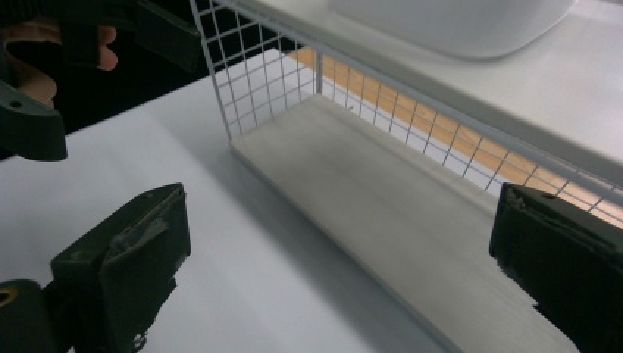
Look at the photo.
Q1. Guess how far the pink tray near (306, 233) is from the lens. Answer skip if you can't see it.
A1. skip

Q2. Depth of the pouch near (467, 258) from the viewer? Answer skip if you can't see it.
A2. skip

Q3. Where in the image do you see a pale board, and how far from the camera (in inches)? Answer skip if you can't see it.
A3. (382, 199), 13.0 inches

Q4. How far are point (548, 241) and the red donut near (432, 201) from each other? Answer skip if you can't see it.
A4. skip

